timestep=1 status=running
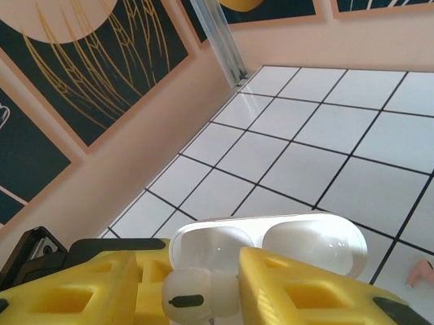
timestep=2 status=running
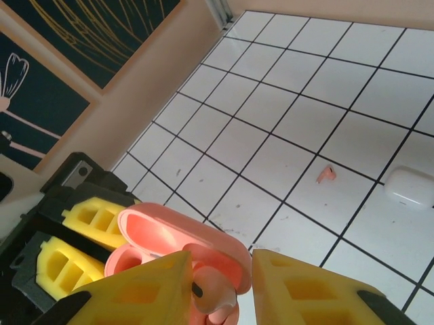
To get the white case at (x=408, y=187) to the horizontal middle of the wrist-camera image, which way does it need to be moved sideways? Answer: left
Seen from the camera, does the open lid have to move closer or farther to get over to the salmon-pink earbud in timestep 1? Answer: farther
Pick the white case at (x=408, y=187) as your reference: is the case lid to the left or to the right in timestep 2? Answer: left
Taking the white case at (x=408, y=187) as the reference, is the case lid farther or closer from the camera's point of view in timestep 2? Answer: closer
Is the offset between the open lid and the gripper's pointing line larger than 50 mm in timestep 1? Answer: no
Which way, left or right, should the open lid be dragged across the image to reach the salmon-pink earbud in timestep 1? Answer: right
